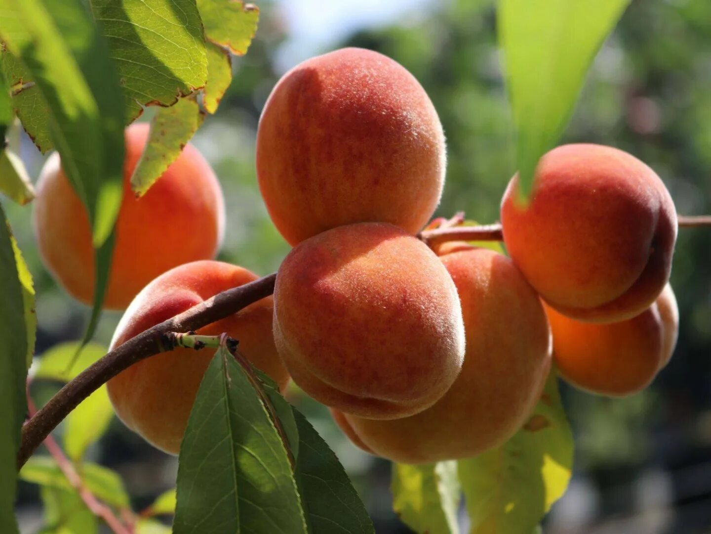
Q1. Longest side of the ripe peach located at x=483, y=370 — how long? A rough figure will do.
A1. around 71 millimetres

